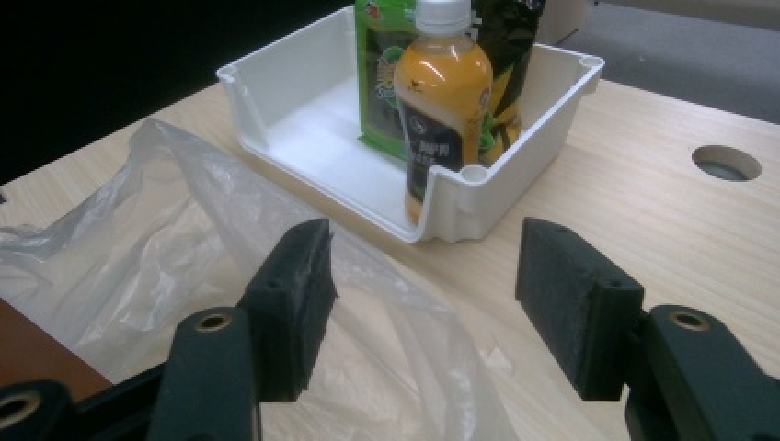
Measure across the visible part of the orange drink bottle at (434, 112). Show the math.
True size ≈ 5.5 cm
Opposite edges: (400, 112), (488, 112)
Size in pixels = 488 - 400 = 88 px
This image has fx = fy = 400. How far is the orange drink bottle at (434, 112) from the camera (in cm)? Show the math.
Distance = focal length × true size / size in pixels = 400 × 5.5 / 88 = 25.0 cm
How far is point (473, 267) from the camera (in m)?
0.292
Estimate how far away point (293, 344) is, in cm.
7.1
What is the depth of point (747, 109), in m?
1.461
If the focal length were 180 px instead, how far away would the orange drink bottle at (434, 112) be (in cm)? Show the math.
Distance = focal length × true size / size in pixels = 180 × 5.5 / 88 = 11.2 cm
